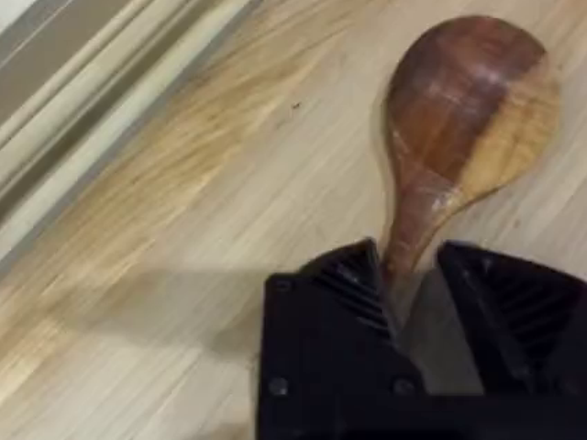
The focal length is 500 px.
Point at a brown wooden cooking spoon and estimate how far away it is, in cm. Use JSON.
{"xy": [472, 100], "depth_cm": 21.0}
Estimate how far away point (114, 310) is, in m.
0.201
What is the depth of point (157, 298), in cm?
20.2
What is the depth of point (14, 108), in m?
0.188
